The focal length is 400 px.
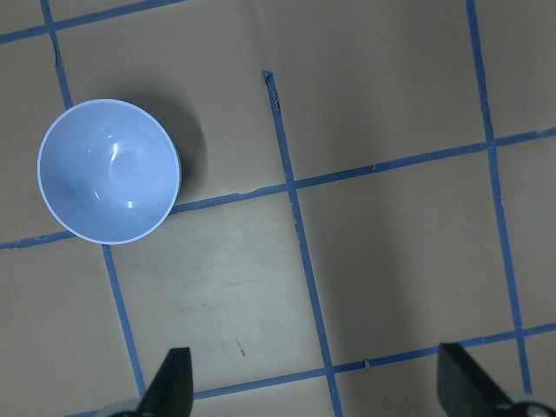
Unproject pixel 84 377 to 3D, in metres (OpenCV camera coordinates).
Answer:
(-0.249, 0.214, 0.513)

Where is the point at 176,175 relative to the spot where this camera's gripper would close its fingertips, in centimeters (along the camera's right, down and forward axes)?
(-11.9, -9.4, 25.6)

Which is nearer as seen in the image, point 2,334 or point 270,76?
point 270,76

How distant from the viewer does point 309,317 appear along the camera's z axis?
499 millimetres

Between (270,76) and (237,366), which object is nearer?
(270,76)

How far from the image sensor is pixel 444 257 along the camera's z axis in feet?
1.602

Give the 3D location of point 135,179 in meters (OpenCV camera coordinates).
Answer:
(-0.171, -0.036, 0.474)

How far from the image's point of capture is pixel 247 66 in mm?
468

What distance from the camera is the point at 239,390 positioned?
51.1cm

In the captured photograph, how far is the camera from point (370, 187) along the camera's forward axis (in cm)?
48.1

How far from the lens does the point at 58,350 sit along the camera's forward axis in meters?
0.509

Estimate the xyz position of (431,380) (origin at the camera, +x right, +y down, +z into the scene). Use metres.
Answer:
(0.189, 0.213, 0.505)

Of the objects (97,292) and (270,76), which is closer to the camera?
(270,76)

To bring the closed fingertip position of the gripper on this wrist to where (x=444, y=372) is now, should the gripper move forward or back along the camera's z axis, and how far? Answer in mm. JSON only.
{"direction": "back", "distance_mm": 21}

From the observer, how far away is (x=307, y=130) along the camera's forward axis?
47.5 centimetres

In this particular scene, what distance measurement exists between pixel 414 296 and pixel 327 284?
10.9 centimetres

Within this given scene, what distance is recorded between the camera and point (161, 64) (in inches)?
18.47

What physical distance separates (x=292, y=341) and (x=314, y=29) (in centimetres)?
37.4

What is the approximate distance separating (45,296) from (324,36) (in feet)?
1.518

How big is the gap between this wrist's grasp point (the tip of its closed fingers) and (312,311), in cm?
34.6

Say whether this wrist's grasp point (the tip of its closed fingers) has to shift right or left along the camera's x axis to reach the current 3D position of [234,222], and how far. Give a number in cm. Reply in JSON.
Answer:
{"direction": "left", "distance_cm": 6.7}

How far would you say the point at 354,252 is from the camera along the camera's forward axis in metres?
0.490

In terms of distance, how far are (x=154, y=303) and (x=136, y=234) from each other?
118 millimetres

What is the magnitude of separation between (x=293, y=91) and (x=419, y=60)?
149 millimetres
